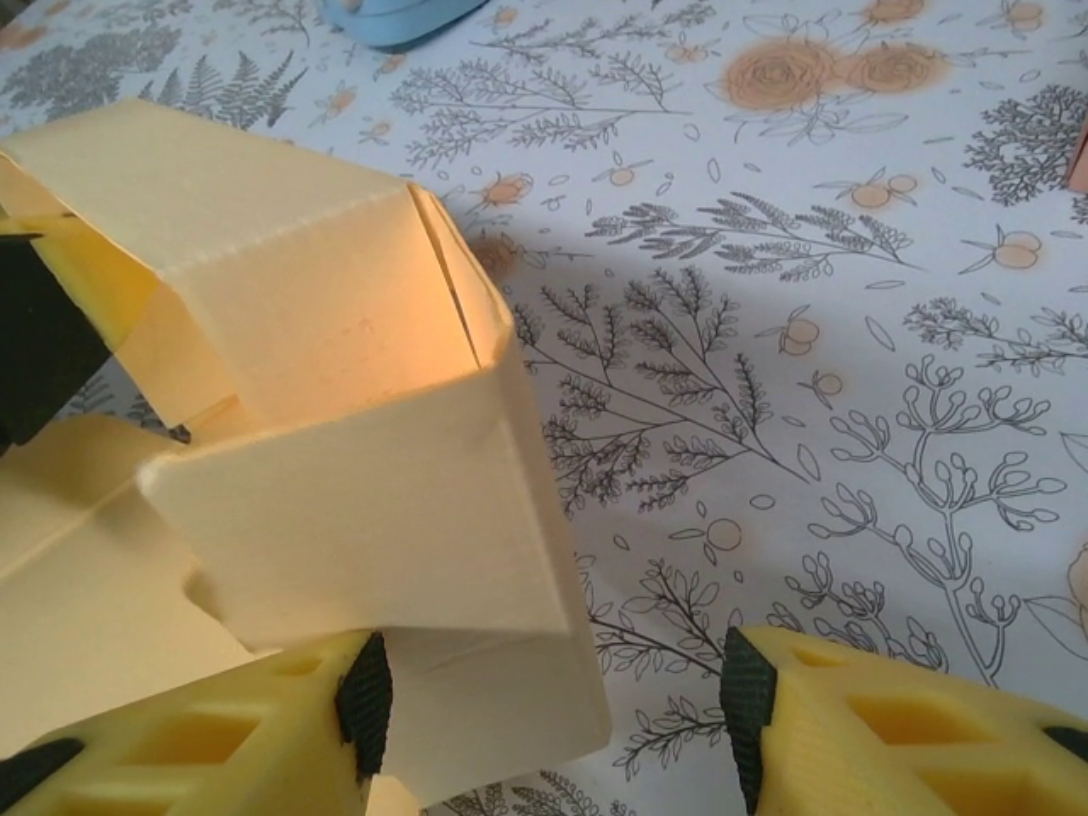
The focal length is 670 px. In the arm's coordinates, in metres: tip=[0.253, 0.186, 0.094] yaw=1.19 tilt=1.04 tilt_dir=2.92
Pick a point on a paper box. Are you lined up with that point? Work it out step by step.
Paper box: pixel (361, 483)
Spot straight below the gripper: (582, 681)
Error right in the picture ≈ -0.014 m
Error up in the picture ≈ 0.014 m
Picture right, in the arm's axes = (cos(yaw), sin(yaw)) = (cos(1.19), sin(1.19)) = (0.372, 0.928)
Picture up, in the arm's axes = (-sin(yaw), cos(yaw)) = (-0.928, 0.372)
Move = error right × picture right + error up × picture up = -0.014 × (0.372, 0.928) + 0.014 × (-0.928, 0.372) = (-0.018, -0.008) m
Goal = tip + move = (0.253, 0.186) + (-0.018, -0.008) = (0.235, 0.178) m
Length of the move = √((-0.018)² + (-0.008)²) = 0.01970 m
Lined up (within 0.02 m)? 0.01970 < 0.02, so yes
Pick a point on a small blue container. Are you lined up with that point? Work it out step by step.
Small blue container: pixel (379, 24)
Spot straight below the gripper: (582, 681)
Error right in the picture ≈ -0.097 m
Error up in the picture ≈ 0.320 m
Picture right, in the arm's axes = (cos(yaw), sin(yaw)) = (cos(1.19), sin(1.19)) = (0.372, 0.928)
Picture up, in the arm's axes = (-sin(yaw), cos(yaw)) = (-0.928, 0.372)
Move = error right × picture right + error up × picture up = -0.097 × (0.372, 0.928) + 0.320 × (-0.928, 0.372) = (-0.333, 0.029) m
Goal = tip + move = (0.253, 0.186) + (-0.333, 0.029) = (-0.080, 0.215) m
Length of the move = √((-0.333)² + 0.029²) = 0.334 m
Lined up (within 0.02 m)? 0.334 ≥ 0.02, so no
